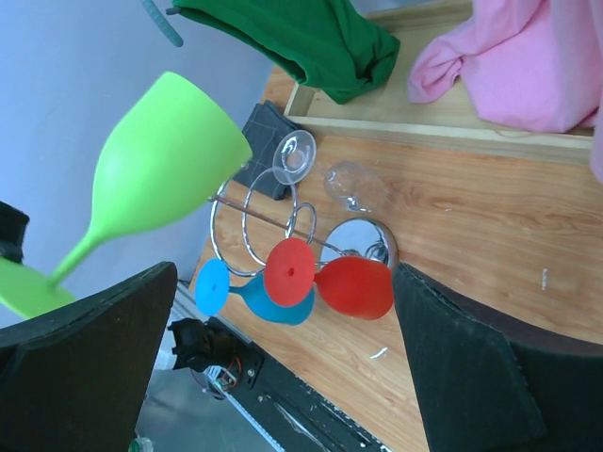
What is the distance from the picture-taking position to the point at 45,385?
7.3 cm

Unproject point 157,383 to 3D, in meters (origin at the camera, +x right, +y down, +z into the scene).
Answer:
(-0.357, 0.406, 0.923)

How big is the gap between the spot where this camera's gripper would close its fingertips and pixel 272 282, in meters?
0.269

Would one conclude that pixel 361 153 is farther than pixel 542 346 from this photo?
Yes

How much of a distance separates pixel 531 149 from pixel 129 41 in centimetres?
79.6

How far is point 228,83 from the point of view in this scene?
960 mm

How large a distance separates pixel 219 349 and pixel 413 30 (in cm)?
70.8

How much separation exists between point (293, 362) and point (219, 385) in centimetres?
21.3

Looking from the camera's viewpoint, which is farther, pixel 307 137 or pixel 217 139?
pixel 307 137

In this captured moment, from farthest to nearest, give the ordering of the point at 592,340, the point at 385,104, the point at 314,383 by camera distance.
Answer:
the point at 385,104
the point at 314,383
the point at 592,340

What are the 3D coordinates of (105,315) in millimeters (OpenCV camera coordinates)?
(-50, 24, 95)

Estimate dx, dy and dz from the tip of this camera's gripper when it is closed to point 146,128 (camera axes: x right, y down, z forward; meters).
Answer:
(-0.088, -0.079, 0.078)

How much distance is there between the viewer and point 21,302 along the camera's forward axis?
0.209m

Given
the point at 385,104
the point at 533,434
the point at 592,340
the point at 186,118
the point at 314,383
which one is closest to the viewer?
the point at 533,434

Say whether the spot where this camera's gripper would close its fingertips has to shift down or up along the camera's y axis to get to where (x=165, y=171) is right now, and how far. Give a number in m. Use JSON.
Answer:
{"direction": "up", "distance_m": 0.052}

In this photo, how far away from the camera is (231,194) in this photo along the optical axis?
933 mm

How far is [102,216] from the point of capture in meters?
0.236

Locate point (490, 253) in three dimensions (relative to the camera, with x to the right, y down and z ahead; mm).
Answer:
(261, 41, 496)

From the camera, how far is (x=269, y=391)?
0.681 metres

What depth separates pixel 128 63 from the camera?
0.795 m

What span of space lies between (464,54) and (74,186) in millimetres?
792

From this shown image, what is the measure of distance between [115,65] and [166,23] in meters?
0.484

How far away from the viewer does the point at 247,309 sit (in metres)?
0.782

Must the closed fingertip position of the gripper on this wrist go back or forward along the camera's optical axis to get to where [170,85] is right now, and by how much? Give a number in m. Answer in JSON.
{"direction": "forward", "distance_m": 0.084}

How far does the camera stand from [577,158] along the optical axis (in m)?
0.442

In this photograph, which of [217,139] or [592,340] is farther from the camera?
[592,340]

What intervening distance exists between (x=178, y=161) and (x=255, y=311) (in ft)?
1.149
